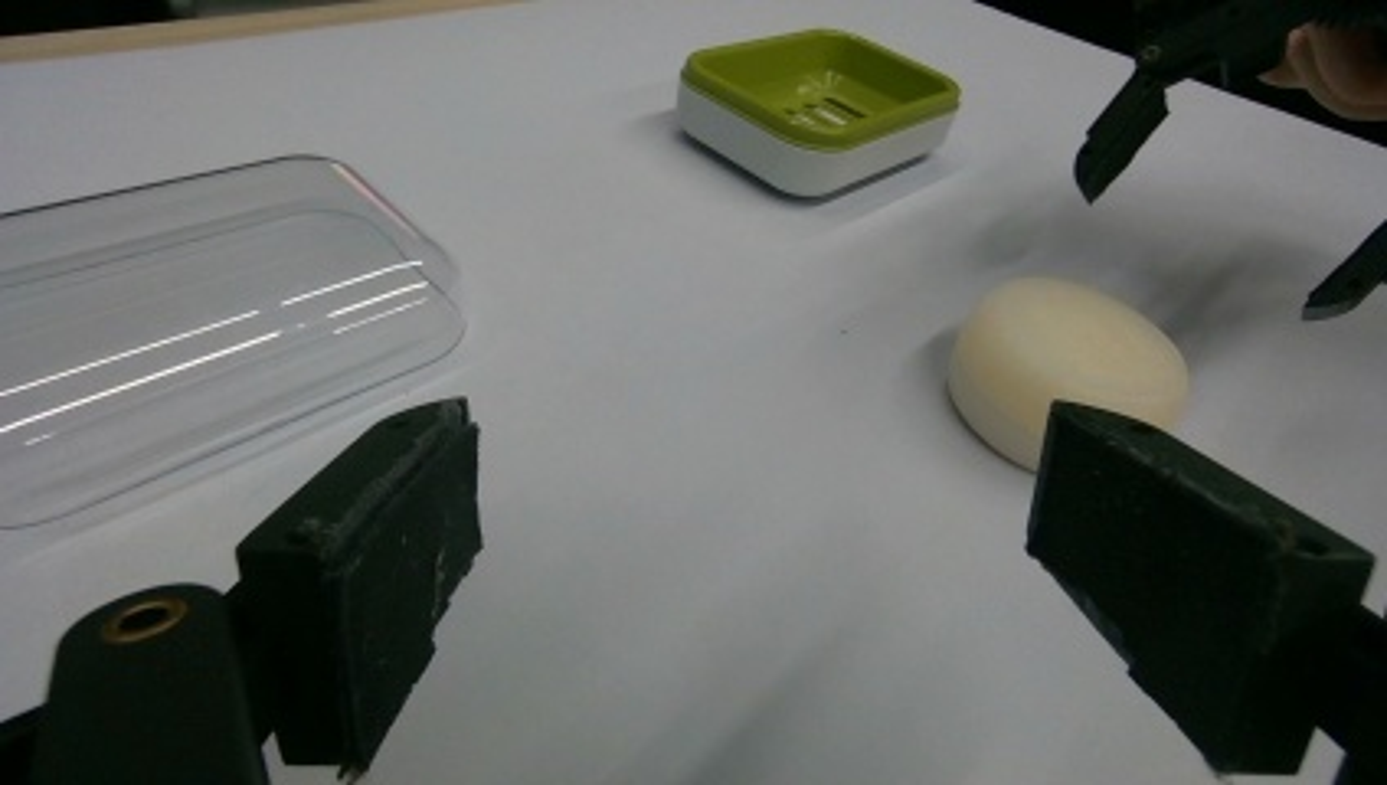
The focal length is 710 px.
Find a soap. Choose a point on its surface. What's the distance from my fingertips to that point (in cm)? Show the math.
Where the fingertips would meet: pixel (754, 440), depth ≈ 11.4 cm
Soap: pixel (1058, 341), depth ≈ 21.2 cm
Ahead = object depth - fingertip depth = 21.2 - 11.4 = 9.8 cm
Right of the fingertips ≈ 9.9 cm
Down from the fingertips ≈ -2.3 cm
Total distance = √(ahead² + right² + down²) = √(9.8² + 9.9² + (-2.3)²) = 14.1 cm
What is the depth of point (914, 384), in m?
0.247
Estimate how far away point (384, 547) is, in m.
0.068
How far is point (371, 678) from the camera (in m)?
0.067
